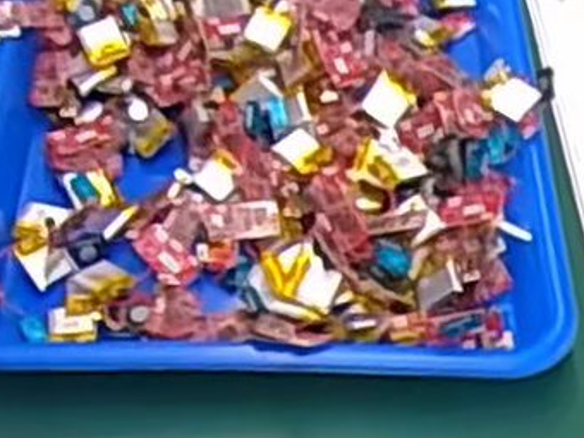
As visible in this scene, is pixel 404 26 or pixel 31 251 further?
pixel 404 26

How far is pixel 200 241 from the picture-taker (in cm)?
52.6

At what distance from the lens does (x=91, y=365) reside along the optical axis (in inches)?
18.78

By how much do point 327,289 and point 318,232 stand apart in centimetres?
2.3

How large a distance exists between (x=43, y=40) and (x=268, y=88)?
0.352ft

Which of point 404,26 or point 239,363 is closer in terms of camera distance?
point 239,363

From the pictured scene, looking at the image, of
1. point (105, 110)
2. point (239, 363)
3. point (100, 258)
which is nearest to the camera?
point (239, 363)

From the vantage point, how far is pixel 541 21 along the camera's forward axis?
673mm

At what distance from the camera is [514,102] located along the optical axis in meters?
0.562

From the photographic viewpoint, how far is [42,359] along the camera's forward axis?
47.8cm

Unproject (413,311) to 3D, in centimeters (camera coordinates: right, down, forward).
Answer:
(4.8, 3.7, 50.2)

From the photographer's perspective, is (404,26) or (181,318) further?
(404,26)

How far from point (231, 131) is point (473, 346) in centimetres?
15.3

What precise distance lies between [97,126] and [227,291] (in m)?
0.110

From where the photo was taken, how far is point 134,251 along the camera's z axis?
530 mm

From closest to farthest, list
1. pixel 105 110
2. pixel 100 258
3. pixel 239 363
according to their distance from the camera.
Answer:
pixel 239 363 < pixel 100 258 < pixel 105 110

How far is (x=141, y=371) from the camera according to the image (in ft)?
1.565

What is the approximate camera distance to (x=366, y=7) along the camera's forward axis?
0.620m

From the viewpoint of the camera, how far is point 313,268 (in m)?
0.502

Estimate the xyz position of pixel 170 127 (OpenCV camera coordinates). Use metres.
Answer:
(-0.054, -0.041, 0.576)

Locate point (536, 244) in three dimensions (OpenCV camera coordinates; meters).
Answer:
(0.101, 0.011, 0.519)

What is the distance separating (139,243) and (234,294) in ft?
0.149

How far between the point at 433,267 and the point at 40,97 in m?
0.199
